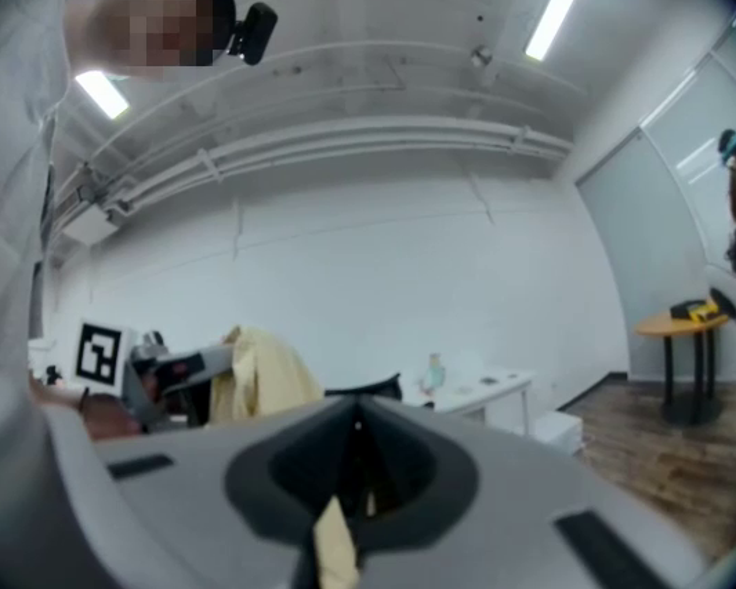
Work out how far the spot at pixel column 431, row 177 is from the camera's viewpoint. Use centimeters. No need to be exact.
199 cm.
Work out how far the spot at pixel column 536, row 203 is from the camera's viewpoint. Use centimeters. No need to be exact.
198 cm.
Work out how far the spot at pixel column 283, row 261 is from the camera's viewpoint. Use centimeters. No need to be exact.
170 cm.
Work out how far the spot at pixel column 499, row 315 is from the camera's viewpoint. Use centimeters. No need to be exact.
167 cm.
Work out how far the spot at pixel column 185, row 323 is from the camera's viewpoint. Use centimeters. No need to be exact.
155 cm.
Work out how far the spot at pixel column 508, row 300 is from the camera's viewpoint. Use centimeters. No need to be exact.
170 cm.
